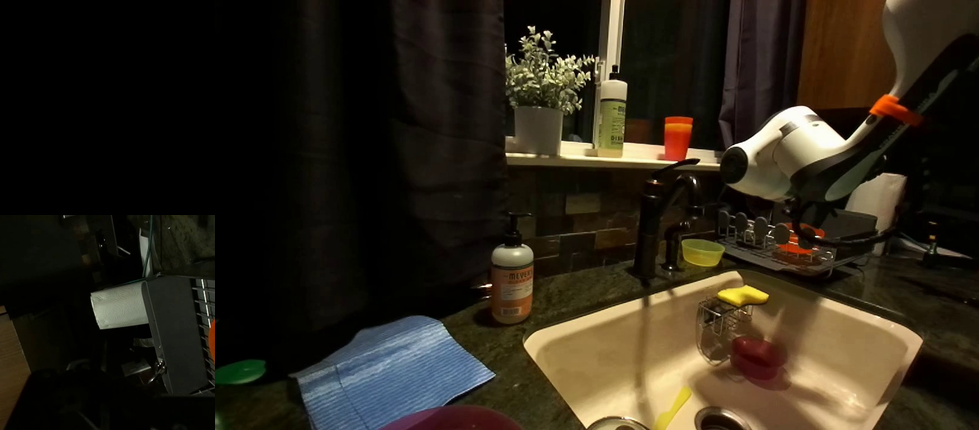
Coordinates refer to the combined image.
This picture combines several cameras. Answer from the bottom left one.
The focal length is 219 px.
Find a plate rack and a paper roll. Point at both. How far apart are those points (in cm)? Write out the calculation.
Plate rack: pixel (207, 305), depth ≈ 46.5 cm
Paper roll: pixel (120, 306), depth ≈ 68.5 cm
Gap in the image plane ≈ 18.7 cm
Depth gap = 68.5 - 46.5 = 22.0 cm
Total distance = √(gap in the image plane² + depth gap²) = √(18.7² + 22.0²) = 28.9 cm
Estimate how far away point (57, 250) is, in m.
1.648
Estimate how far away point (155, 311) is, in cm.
48.3
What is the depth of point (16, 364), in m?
0.608
